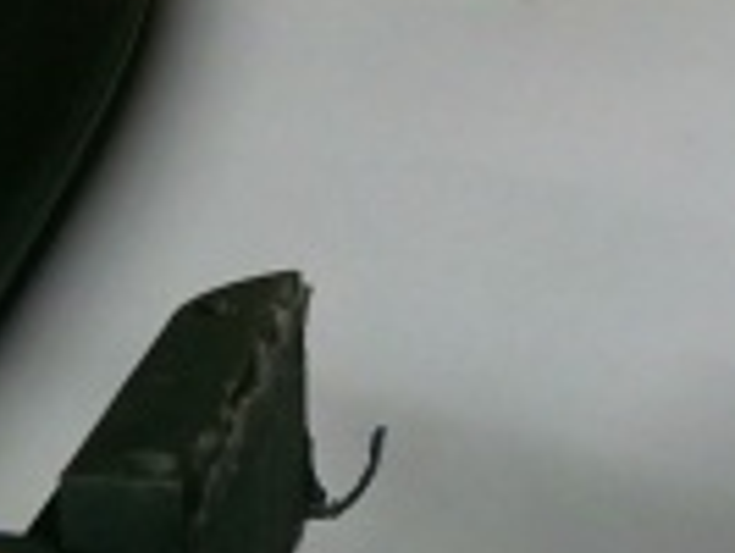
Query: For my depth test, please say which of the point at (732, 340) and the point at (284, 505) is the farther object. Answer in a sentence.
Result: In this photo, of the point at (732, 340) and the point at (284, 505), the more distant one is the point at (732, 340).
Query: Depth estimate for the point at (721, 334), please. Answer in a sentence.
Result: The distance between the lens and the point at (721, 334) is 0.142 m.
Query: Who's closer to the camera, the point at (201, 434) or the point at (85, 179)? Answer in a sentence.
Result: Measured from the camera, the closer of the point at (201, 434) and the point at (85, 179) is the point at (201, 434).
